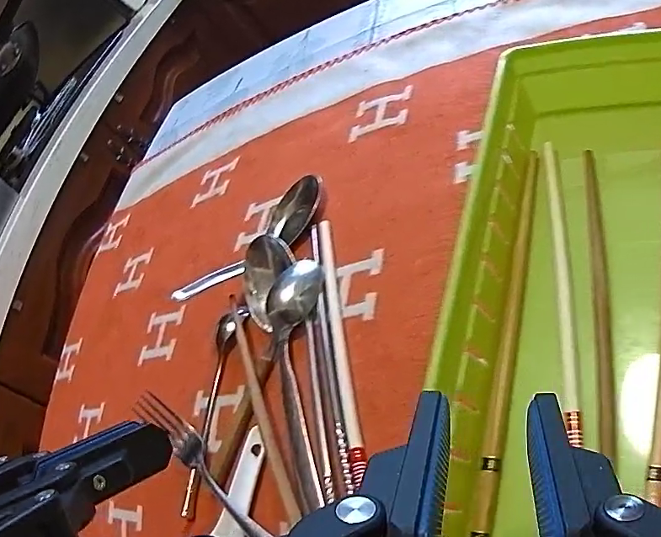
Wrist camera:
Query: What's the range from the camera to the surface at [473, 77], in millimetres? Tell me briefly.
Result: The camera is 333 millimetres from the surface at [473, 77].
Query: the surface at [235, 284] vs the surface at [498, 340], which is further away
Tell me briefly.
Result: It's the surface at [235, 284].
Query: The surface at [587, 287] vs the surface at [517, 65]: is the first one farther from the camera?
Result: no
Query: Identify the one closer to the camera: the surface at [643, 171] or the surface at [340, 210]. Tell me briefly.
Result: The surface at [643, 171] is nearer.
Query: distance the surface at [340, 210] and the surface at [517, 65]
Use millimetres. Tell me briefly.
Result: Around 142 millimetres.
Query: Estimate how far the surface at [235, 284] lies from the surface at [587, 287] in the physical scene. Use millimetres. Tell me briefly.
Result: ~235 millimetres
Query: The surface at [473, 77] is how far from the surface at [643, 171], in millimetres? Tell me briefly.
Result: Estimated: 155 millimetres.
